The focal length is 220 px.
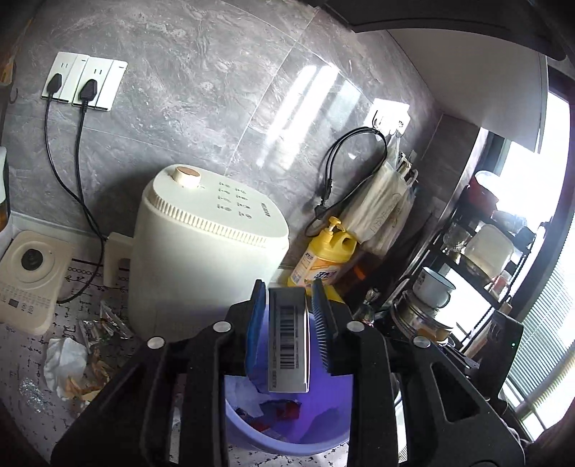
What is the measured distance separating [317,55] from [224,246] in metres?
0.414

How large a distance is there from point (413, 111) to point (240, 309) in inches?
28.58

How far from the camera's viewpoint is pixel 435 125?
60.4cm

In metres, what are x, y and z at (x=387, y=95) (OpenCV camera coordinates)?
(0.267, -0.358, 0.465)

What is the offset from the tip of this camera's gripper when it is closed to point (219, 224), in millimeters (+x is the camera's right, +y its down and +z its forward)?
(-66, -40, 80)

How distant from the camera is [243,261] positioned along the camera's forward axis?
0.239 metres

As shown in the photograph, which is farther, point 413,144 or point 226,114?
point 413,144

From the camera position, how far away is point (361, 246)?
0.653 metres

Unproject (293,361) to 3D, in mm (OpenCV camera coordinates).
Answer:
(3, 66, 97)

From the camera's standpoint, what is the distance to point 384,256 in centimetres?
65.6

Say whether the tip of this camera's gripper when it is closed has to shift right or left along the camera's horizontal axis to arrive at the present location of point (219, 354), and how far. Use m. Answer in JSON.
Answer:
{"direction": "left", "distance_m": 0.023}

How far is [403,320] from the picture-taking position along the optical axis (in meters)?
0.537

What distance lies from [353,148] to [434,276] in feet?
1.483

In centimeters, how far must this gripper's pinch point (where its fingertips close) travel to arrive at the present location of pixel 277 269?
49.2

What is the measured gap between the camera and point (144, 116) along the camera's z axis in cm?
28.2

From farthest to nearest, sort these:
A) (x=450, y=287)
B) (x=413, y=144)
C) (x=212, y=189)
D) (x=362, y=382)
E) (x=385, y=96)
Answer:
1. (x=413, y=144)
2. (x=450, y=287)
3. (x=385, y=96)
4. (x=212, y=189)
5. (x=362, y=382)

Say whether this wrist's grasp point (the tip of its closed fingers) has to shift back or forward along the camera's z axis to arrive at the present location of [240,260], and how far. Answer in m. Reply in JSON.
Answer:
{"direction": "forward", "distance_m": 0.106}

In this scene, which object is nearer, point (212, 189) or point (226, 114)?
point (212, 189)

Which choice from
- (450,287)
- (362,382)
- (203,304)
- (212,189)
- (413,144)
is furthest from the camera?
(413,144)

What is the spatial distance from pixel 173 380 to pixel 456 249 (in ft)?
2.299

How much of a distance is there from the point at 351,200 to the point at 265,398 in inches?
20.05

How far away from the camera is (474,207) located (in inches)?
18.82

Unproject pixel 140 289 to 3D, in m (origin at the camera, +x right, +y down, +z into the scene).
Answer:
(-0.184, 0.075, 0.226)

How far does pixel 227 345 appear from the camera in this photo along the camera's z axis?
0.237 feet

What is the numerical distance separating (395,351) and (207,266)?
7.93 inches

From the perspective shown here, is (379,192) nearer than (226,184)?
No

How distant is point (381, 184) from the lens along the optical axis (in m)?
0.536
